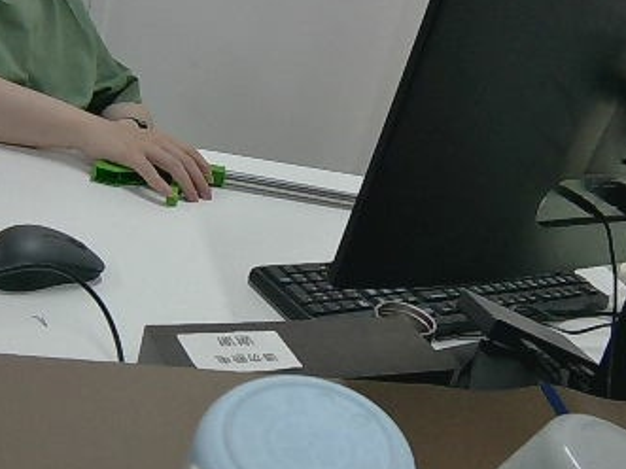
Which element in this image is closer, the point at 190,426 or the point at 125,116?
the point at 190,426

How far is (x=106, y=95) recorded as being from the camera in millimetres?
1485

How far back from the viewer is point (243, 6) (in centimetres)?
234.8

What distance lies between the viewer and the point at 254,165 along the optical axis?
1.193m

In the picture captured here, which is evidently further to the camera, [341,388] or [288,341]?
[288,341]

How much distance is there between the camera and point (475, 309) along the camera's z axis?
79.7 centimetres

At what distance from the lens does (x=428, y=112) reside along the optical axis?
21.86 inches

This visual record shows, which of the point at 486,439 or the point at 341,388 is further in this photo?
the point at 486,439

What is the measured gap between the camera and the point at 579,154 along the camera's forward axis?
2.191 feet

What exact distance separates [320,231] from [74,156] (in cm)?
30.6

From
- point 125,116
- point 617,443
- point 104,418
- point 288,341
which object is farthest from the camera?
point 125,116

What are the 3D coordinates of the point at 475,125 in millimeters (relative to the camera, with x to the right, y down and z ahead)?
(110, -74, 585)

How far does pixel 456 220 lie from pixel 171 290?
1.027 ft

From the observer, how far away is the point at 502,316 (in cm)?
78.8

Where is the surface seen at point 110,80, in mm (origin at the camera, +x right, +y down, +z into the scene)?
(-342, -262, 1500)

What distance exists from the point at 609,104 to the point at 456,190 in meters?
0.149

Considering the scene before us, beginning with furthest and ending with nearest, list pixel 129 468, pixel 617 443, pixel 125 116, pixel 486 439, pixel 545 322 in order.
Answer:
pixel 125 116
pixel 545 322
pixel 486 439
pixel 129 468
pixel 617 443

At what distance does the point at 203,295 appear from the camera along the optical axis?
827 mm

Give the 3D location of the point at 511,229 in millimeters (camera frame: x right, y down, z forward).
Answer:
(154, -4, 673)

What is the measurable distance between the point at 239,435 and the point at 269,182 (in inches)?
36.05

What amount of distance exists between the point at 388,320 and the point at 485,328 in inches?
4.13

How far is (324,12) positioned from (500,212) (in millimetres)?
1855

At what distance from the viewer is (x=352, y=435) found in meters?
0.227
